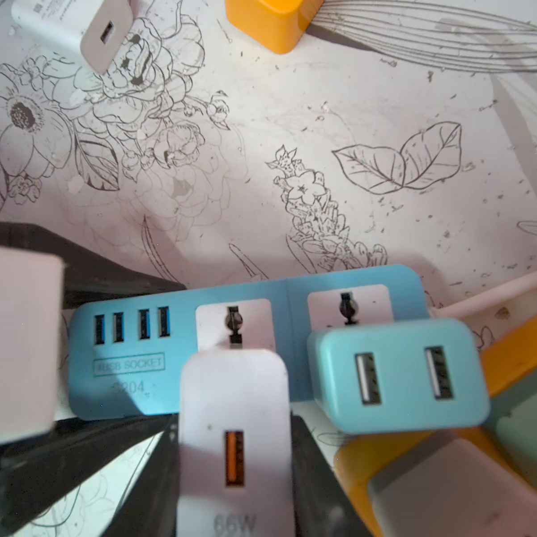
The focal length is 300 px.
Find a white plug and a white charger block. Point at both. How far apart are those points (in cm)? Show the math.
White plug: pixel (235, 498), depth: about 7.3 cm
White charger block: pixel (83, 28), depth: about 17.9 cm
Difference in the image plane: about 20.5 cm
Depth difference = 17.9 - 7.3 = 10.6 cm
Distance = sqrt(difference in the image plane^2 + depth difference^2) = sqrt(20.5^2 + 10.6^2) = 23.1 cm
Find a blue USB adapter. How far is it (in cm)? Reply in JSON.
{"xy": [396, 377], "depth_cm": 7.8}
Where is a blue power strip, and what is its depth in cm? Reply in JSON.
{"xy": [128, 360], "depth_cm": 12.0}
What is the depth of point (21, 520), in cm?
9.9
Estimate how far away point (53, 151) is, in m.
0.202
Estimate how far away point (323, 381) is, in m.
0.084
